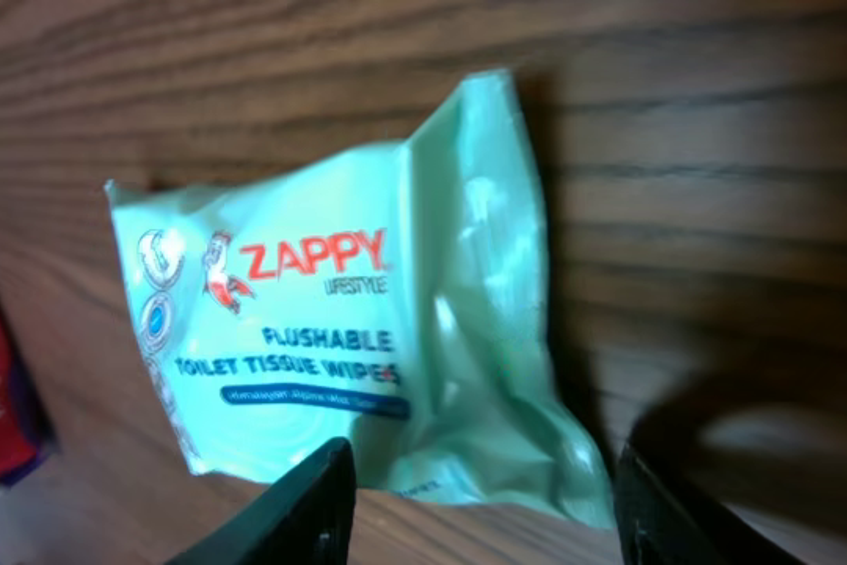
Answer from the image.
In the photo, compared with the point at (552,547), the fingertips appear higher.
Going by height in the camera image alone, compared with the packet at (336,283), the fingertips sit lower.
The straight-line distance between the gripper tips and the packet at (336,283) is 44 mm.
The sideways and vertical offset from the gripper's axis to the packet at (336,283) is 27 mm left and 32 mm up.
